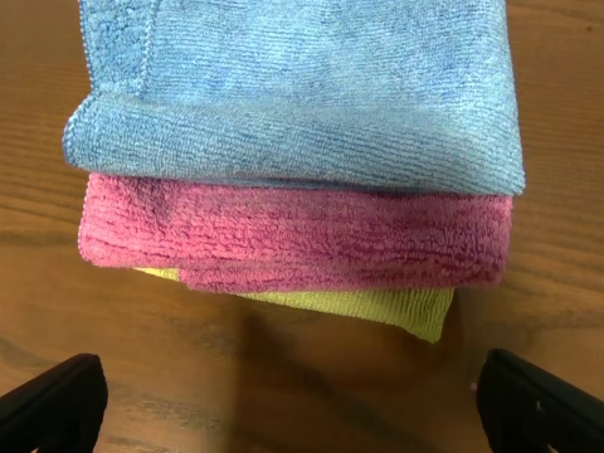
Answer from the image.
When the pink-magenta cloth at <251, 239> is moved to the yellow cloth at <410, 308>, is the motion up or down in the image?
down
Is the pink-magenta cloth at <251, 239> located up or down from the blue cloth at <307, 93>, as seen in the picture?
down
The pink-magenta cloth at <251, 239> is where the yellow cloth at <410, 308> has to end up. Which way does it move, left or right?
left
